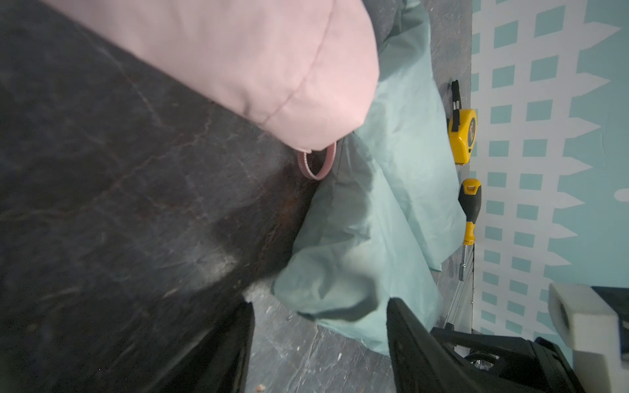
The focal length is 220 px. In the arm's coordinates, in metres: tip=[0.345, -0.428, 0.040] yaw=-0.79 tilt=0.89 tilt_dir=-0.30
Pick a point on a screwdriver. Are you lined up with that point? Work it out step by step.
Screwdriver: pixel (470, 187)
Going straight down, the gripper lands at: (317, 315)
Error right in the image ≈ 0.359 m
Error up in the image ≈ 0.031 m
Image right, in the arm's axes = (cos(yaw), sin(yaw)) = (cos(-0.79), sin(-0.79)) = (0.704, -0.710)
Image up, in the arm's axes = (-sin(yaw), cos(yaw)) = (0.710, 0.704)
Move = error right × image right + error up × image up = 0.359 × (0.704, -0.710) + 0.031 × (0.710, 0.704) = (0.275, -0.233) m
Goal = tip + move = (0.345, -0.428) + (0.275, -0.233) = (0.620, -0.661) m
Length of the move = √(0.275² + (-0.233)²) = 0.360 m
Lined up (within 0.02 m)? 0.360 ≥ 0.02, so no
